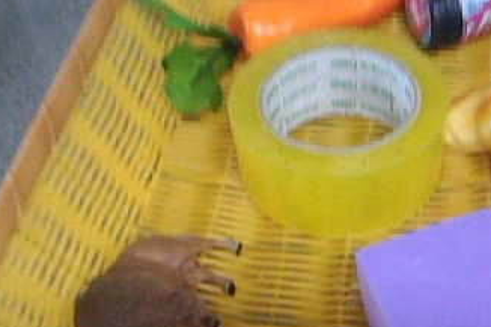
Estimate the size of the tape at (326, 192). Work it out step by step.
Actual size ≈ 10.2 cm
Edges: (237, 151), (446, 113)
Size in pixels = √((446 − 237)² + (151 − 113)²) = 212 px
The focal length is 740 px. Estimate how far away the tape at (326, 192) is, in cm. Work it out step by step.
Distance from the camera = focal length × actual size ÷ size in pixels = 740 × 10.2 ÷ 212 = 35.6 cm
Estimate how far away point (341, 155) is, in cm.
33.9
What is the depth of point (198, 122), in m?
0.419
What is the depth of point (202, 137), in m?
0.412
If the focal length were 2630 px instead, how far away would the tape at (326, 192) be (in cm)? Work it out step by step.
Distance from the camera = focal length × actual size ÷ size in pixels = 2630 × 10.2 ÷ 212 = 126.5 cm
